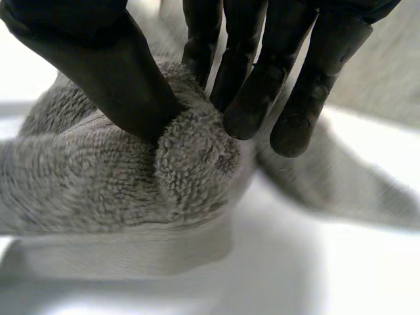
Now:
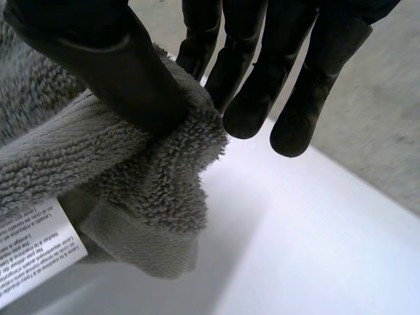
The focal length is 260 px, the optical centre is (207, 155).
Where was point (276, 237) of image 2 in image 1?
out of view
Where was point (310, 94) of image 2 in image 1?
on the gripper
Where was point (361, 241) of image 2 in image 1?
out of view
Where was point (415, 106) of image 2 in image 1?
out of view
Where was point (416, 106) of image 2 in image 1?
out of view
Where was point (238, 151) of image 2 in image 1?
[377, 157]
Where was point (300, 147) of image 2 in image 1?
on the gripper
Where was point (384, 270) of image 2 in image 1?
out of view
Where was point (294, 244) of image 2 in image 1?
out of view
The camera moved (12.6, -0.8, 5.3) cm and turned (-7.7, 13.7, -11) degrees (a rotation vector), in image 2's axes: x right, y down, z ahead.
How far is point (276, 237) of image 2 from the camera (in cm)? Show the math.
Same point in image 1: out of view, so can't triangulate
Estimated depth ≈ 33.8 cm
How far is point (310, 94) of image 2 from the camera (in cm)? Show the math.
Same point in image 1: it moves with the camera, so can't triangulate
Estimated depth ≈ 11.5 cm
